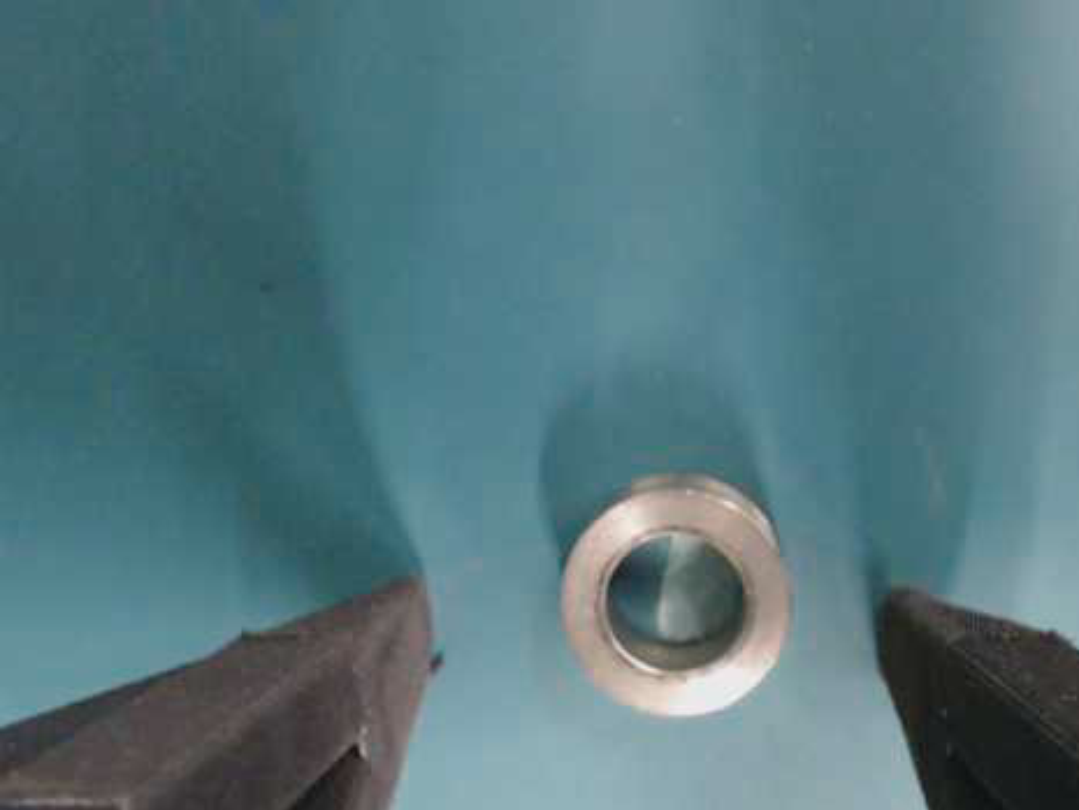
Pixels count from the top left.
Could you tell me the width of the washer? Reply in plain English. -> Around 0.8 inches, I'd say.
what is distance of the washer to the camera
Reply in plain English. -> Maybe 5.1 inches.
